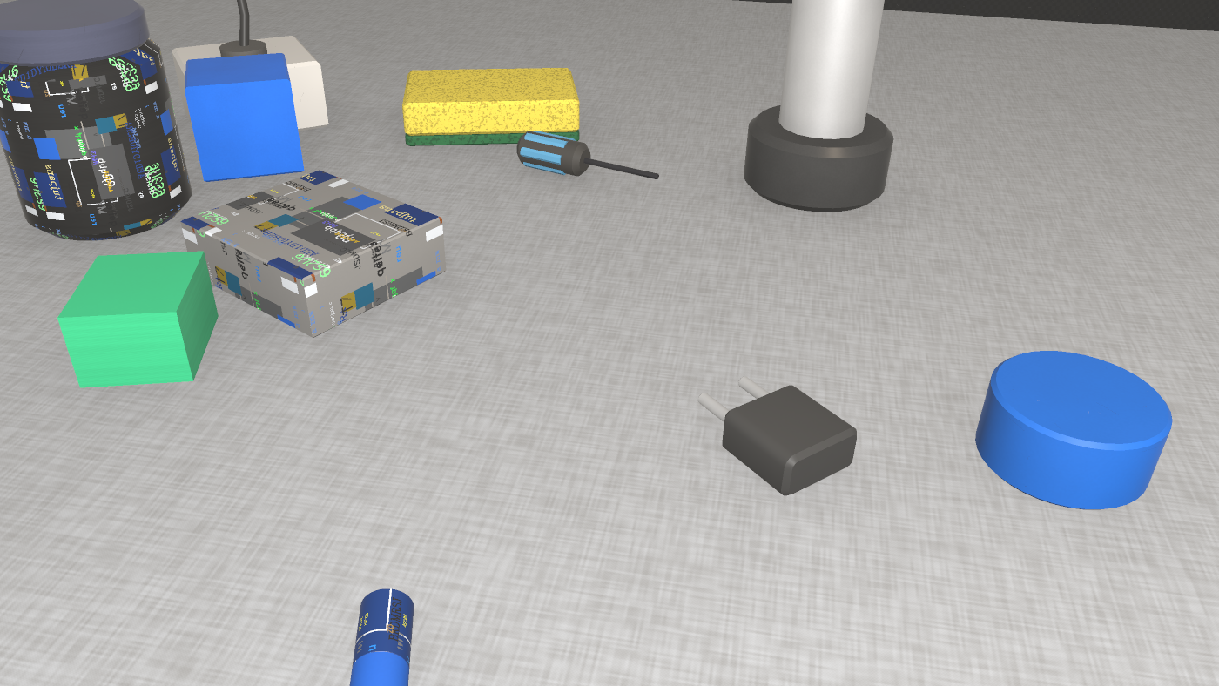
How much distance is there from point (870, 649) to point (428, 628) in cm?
12.1

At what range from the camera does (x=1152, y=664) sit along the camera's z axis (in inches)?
10.51

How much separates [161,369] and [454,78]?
30.1 cm

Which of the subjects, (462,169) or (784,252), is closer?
(784,252)

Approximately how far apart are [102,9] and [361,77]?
248 millimetres

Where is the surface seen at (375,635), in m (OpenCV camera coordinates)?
(-0.060, 0.075, 0.252)

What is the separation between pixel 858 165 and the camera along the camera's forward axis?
495 millimetres

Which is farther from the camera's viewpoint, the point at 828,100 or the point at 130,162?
the point at 828,100

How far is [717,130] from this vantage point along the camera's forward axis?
0.609 m

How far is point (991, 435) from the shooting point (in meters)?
0.331

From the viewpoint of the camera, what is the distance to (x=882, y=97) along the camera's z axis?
66.9cm

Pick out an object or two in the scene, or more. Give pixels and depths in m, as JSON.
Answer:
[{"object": "box", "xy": [317, 250], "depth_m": 0.403}, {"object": "cube", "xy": [243, 117], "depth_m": 0.515}]

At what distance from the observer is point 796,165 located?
0.497 metres

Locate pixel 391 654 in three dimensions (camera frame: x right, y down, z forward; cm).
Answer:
(-5.5, 7.8, 24.8)

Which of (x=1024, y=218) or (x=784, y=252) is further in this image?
(x=1024, y=218)

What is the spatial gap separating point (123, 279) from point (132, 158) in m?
0.105

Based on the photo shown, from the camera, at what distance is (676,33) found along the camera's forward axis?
79.5 cm

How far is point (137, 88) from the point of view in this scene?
44.4 cm
